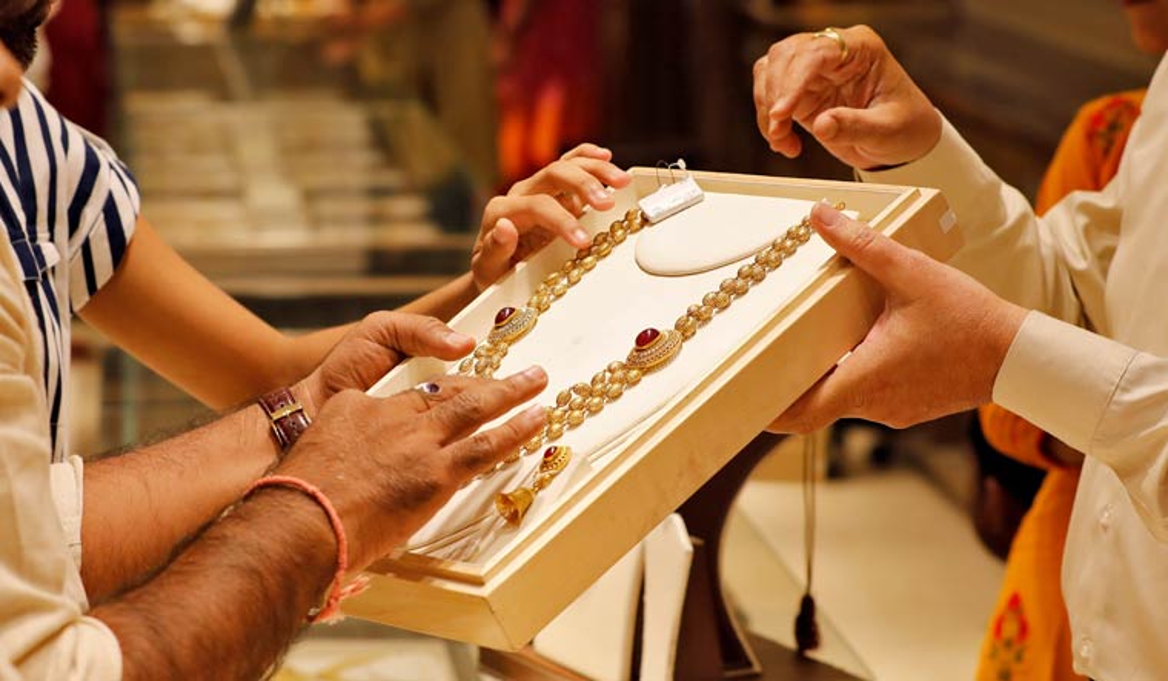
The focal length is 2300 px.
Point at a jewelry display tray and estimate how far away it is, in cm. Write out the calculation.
Location: (658, 435)
Endpoints: (414, 629), (935, 191)
Size in the image = √((935 - 414)² + (629 - 191)²) = 681 px
Physical size ≈ 34.2 cm
Depth = focal length × physical size / size in the image = 2300 × 34.2 / 681 = 115.5 cm
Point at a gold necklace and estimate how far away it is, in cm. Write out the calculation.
Location: (615, 372)
Endpoints: (428, 544), (842, 203)
Size in the image = √((842 - 428)² + (544 - 203)²) = 536 px
Physical size ≈ 29.1 cm
Depth = focal length × physical size / size in the image = 2300 × 29.1 / 536 = 124.9 cm
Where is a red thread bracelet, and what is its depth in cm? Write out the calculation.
Location: (341, 546)
Endpoints: (289, 475), (343, 617)
Size in the image = √((343 - 289)² + (617 - 475)²) = 152 px
Physical size ≈ 7.4 cm
Depth = focal length × physical size / size in the image = 2300 × 7.4 / 152 = 112.0 cm
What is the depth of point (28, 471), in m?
1.042
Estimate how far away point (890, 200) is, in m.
1.268
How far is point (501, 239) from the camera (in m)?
1.368
